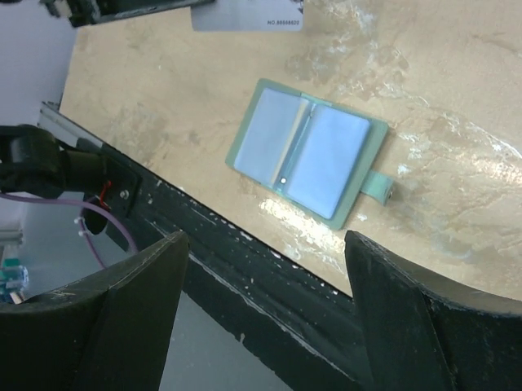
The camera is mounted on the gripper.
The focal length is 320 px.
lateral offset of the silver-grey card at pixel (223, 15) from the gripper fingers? Left by 3.1 centimetres
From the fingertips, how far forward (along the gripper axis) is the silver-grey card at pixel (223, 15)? 17.3 centimetres
